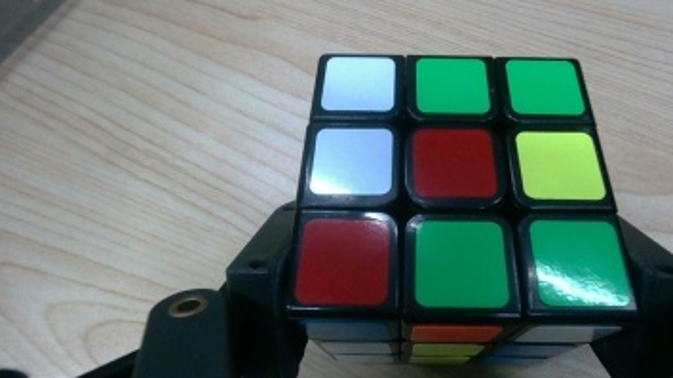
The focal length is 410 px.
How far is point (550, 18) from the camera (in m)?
0.173
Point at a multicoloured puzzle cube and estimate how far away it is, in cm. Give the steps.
Pixel: (459, 255)
Opposite edges: (299, 209), (615, 209)
Size in the image = 615 - 299 = 316 px
Physical size ≈ 5.1 cm
Distance from the camera = focal length * physical size / size in the image = 410 * 5.1 / 316 = 6.6 cm
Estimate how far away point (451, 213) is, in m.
0.067
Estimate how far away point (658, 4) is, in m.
0.176
